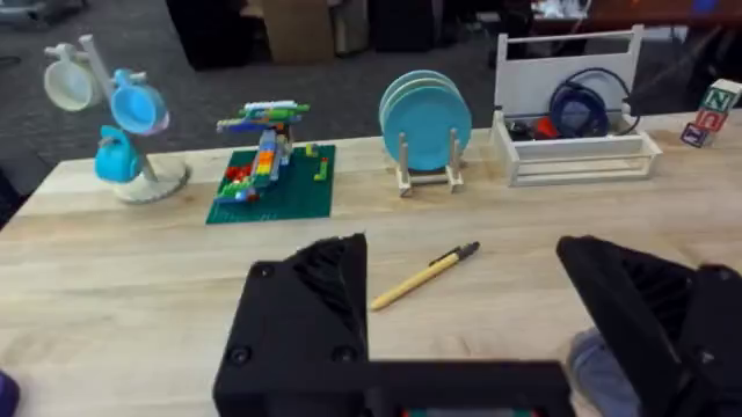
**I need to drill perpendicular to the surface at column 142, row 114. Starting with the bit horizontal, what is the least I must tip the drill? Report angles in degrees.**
11°

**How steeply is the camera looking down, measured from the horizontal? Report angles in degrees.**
42°

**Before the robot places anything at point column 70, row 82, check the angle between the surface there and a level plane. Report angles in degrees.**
83°

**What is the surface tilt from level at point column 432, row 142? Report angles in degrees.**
80°

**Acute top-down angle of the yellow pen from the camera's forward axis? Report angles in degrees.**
59°

